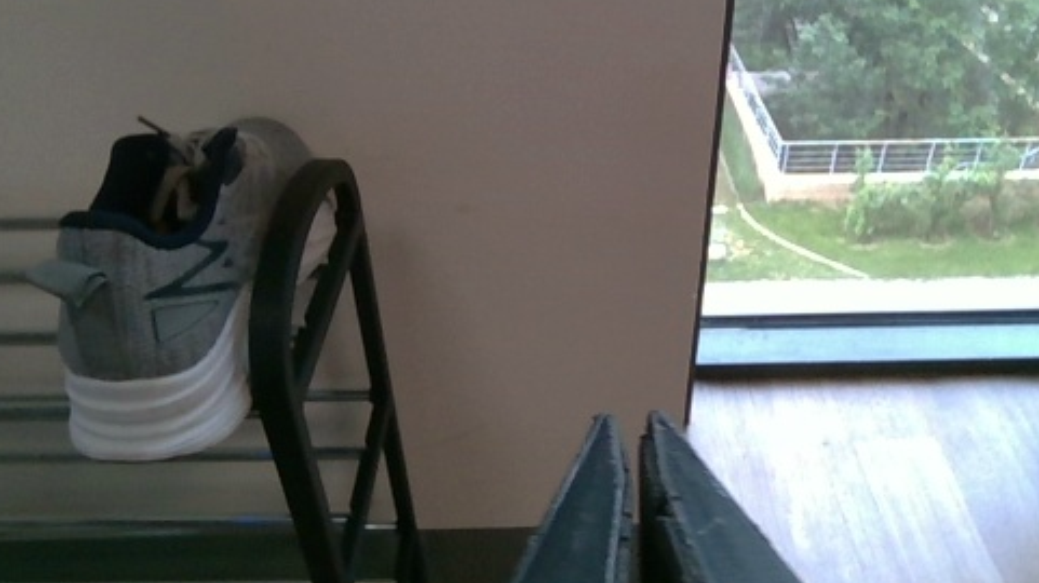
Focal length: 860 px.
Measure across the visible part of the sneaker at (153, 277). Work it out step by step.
Real size ≈ 16.3 cm
Edge pixels: (110, 459), (188, 136)
Size in the image = √((188 − 110)² + (459 − 136)²) = 332 px
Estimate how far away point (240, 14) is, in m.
0.54
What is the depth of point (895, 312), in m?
1.23
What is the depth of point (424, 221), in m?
0.62
